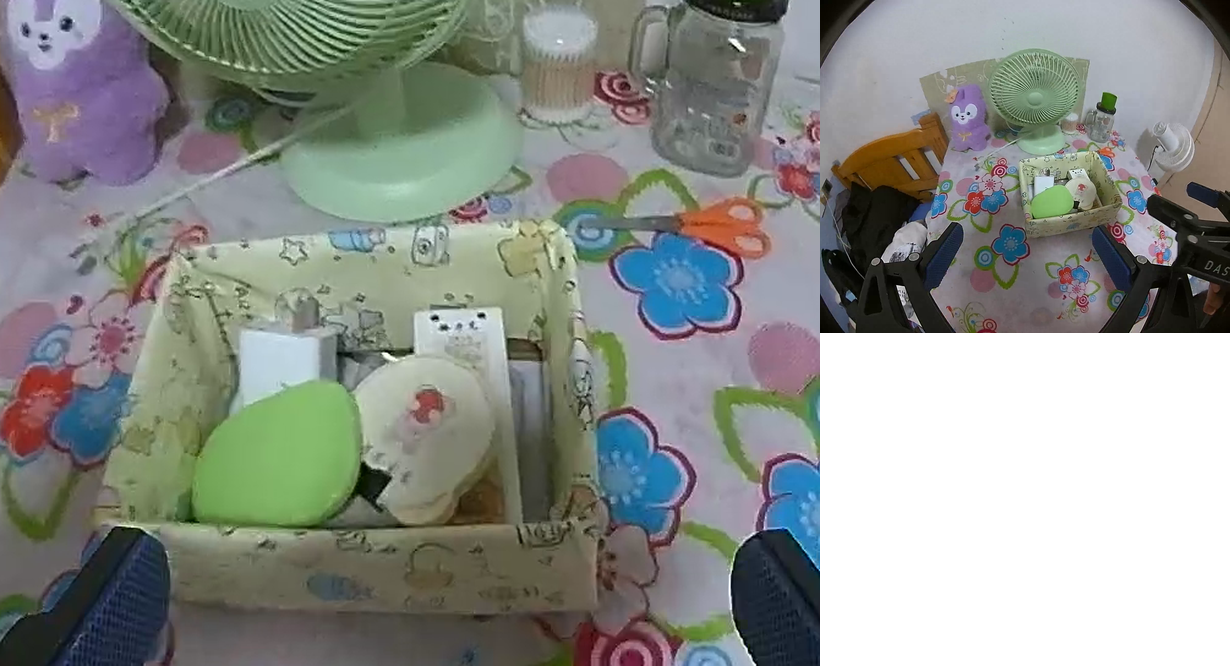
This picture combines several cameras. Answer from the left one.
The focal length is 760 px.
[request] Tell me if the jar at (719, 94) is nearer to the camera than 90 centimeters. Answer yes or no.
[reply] Yes
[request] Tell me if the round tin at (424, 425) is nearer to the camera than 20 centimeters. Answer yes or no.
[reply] No
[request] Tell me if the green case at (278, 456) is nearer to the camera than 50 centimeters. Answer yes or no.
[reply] Yes
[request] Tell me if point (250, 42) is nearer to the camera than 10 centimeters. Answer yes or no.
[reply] No
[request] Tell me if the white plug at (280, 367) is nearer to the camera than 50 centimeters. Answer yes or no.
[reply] Yes
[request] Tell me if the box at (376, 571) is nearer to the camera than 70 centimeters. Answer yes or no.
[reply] Yes
